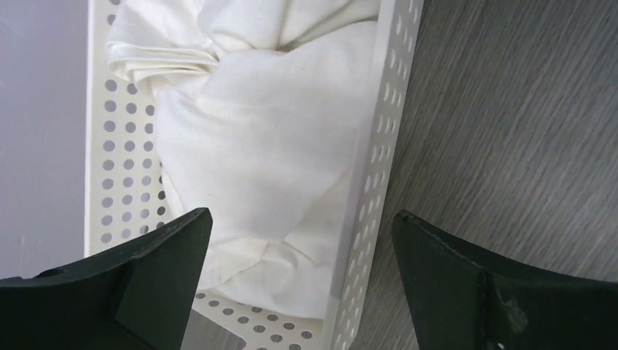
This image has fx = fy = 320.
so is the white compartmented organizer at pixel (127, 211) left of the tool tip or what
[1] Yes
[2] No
1

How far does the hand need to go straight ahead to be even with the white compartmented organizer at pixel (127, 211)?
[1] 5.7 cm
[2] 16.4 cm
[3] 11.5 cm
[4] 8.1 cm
1

